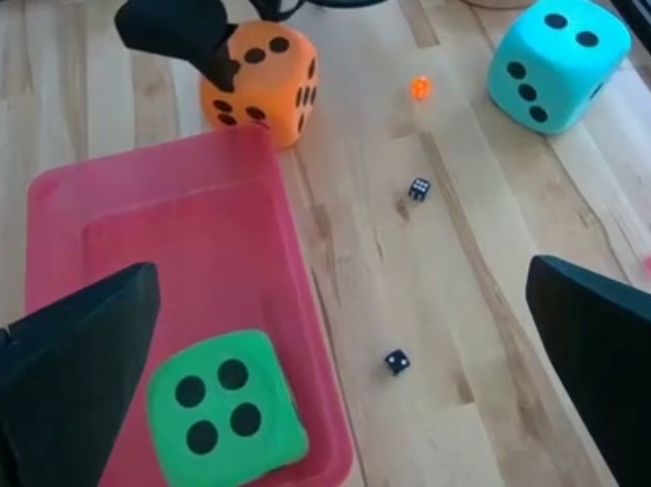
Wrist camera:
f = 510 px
Loading items starting from the right side of the image, is the soft orange cube die at (x=269, y=101) loaded before or after the teal die at (x=566, y=41)?
after
Does a push to the right in the image carry the teal die at (x=566, y=41) away from or toward the green die at (x=227, y=431)?
away from
